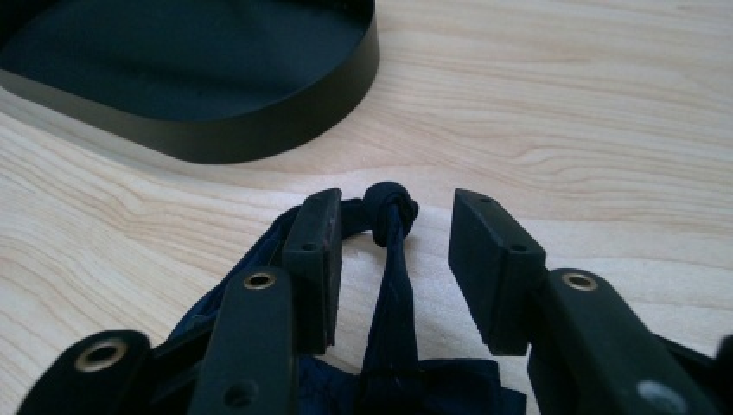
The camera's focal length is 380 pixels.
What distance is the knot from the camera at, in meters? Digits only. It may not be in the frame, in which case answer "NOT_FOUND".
0.117

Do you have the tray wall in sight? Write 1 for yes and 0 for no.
1

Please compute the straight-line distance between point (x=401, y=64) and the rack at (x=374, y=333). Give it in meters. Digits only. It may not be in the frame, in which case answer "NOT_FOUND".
NOT_FOUND

